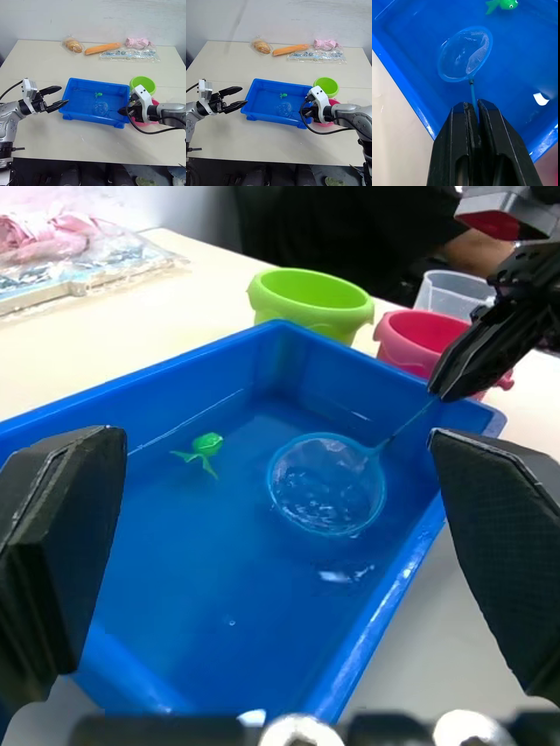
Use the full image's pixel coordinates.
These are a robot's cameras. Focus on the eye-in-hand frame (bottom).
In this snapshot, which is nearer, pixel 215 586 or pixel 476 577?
pixel 476 577

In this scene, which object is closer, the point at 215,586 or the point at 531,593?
the point at 531,593

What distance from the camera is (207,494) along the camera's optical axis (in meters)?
0.283

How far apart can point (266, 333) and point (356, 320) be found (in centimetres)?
10.2

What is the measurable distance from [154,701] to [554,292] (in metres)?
0.267

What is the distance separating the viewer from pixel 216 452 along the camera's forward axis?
0.319m

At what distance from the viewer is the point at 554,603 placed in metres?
0.064

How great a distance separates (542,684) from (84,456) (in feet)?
0.253

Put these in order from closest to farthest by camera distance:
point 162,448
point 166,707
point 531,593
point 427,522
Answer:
1. point 531,593
2. point 166,707
3. point 427,522
4. point 162,448

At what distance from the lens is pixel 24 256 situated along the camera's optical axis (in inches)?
20.50

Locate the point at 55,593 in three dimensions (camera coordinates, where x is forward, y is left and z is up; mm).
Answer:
(60, 31, -17)

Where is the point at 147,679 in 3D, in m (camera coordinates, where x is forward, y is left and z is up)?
(0.136, 0.041, -0.065)

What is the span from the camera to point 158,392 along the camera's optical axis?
0.275m

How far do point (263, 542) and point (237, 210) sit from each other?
874 millimetres

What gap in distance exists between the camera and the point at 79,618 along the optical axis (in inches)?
2.69

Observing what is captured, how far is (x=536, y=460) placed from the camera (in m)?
0.074

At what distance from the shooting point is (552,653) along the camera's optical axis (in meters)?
0.066
